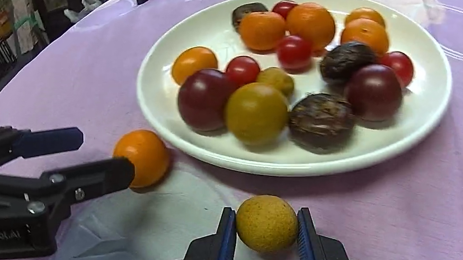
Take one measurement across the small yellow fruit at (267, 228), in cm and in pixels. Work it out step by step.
True size ≈ 2.7 cm
Endpoints: (267, 195), (267, 255)
Size in pixels = 255 - 195 = 60 px
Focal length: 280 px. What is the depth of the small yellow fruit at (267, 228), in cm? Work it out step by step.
Distance = focal length × true size / size in pixels = 280 × 2.7 / 60 = 12.6 cm
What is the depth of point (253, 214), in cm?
11.9
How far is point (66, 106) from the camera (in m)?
0.263
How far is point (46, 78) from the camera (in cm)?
32.2
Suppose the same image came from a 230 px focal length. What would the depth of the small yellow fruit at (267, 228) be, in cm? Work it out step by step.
Distance = focal length × true size / size in pixels = 230 × 2.7 / 60 = 10.3 cm
